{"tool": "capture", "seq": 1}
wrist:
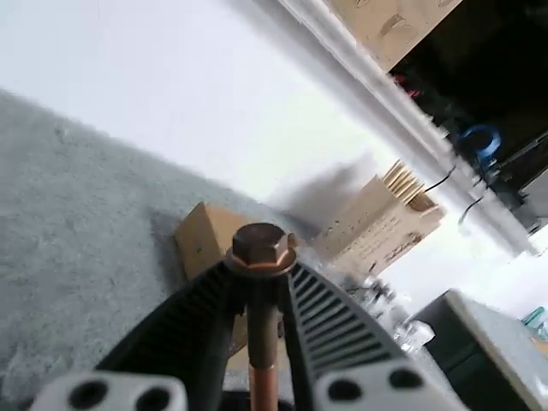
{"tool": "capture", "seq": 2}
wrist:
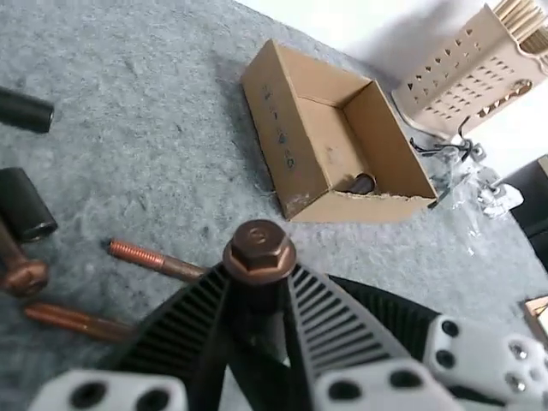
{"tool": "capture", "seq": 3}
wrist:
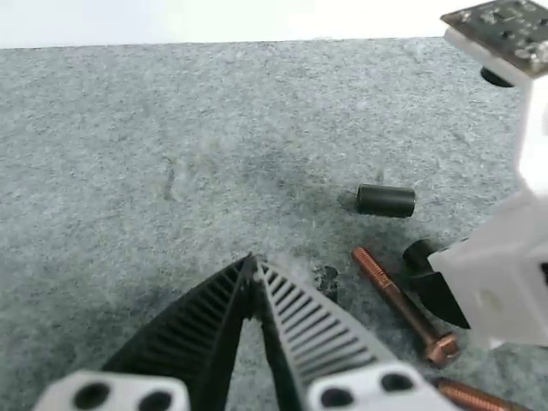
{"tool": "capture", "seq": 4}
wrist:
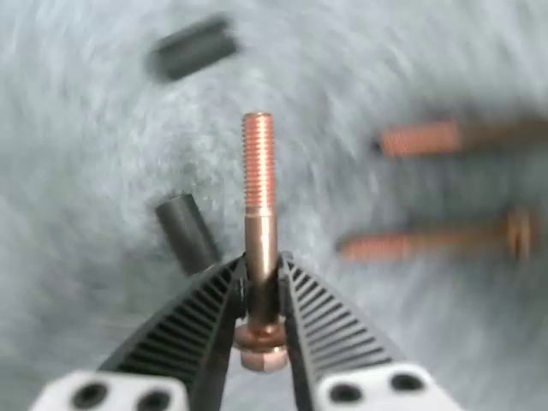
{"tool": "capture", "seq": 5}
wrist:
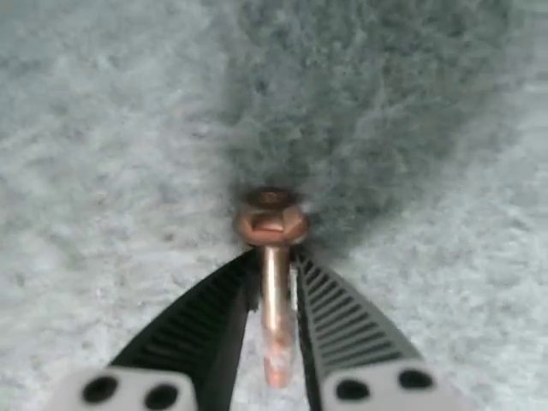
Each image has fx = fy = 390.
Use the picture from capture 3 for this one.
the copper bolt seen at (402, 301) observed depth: 0.199 meters
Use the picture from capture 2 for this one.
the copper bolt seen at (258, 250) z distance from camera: 0.112 meters
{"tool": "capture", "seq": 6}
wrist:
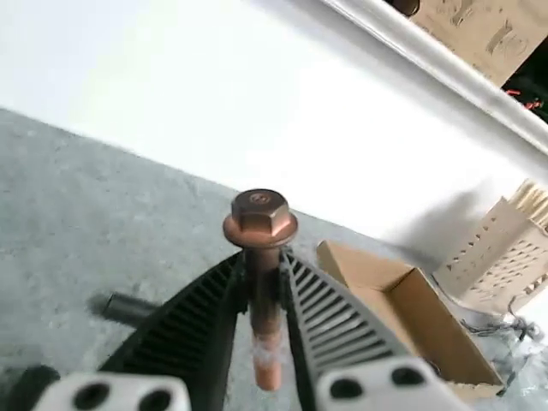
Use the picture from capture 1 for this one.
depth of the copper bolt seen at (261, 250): 0.112 meters
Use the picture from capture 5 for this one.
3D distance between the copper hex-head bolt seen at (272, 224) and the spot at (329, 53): 0.049 meters
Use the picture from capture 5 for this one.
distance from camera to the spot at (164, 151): 0.118 meters
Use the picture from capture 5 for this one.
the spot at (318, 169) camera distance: 0.118 meters
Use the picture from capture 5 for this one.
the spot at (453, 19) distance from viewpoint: 0.099 meters
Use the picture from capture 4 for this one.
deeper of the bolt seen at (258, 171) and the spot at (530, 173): The spot at (530, 173)
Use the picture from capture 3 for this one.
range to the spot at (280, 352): 0.087 meters
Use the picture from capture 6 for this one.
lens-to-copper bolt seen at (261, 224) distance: 0.114 meters
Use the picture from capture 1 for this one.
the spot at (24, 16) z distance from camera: 0.346 meters
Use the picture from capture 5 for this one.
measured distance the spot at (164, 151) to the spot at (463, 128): 0.088 meters
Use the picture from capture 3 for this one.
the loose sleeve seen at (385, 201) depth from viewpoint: 0.239 meters
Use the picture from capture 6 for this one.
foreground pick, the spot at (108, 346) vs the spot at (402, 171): The spot at (108, 346)
